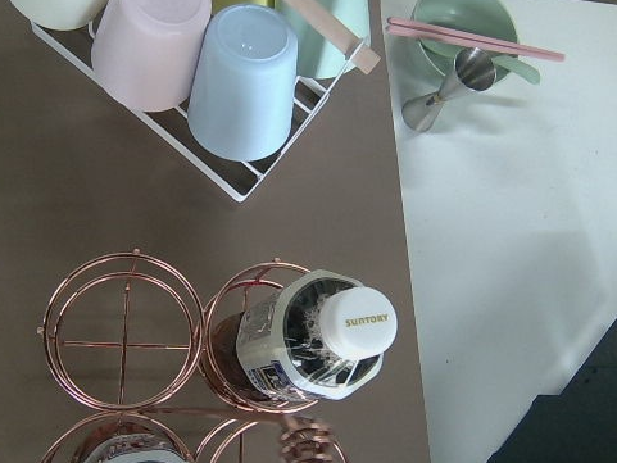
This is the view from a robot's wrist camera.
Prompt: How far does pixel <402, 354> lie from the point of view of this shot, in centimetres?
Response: Maybe 52.1 centimetres.

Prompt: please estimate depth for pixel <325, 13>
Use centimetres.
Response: About 36.5 centimetres from the camera.

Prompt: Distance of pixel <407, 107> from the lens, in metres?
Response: Maybe 0.694 metres.

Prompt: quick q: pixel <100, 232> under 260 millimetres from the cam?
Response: nope

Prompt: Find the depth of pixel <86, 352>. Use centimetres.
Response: About 44.3 centimetres from the camera.

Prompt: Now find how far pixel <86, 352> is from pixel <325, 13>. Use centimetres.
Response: Close to 29.7 centimetres.

